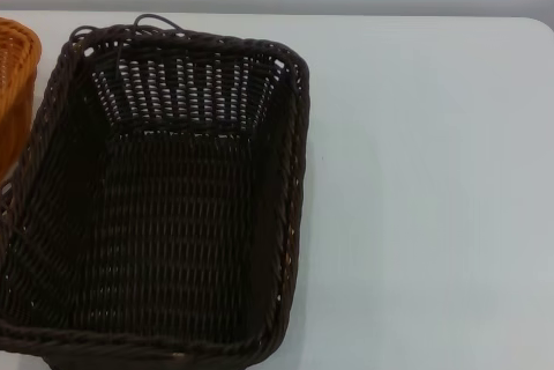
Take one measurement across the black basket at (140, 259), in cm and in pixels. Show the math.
Physical size: about 20.1 cm
Opposite edges: (11, 179), (298, 235)
Size in pixels = sqrt((298 - 11)^2 + (235 - 179)^2) = 292 px
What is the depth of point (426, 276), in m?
0.560
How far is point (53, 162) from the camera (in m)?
0.515
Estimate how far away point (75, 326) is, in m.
0.519
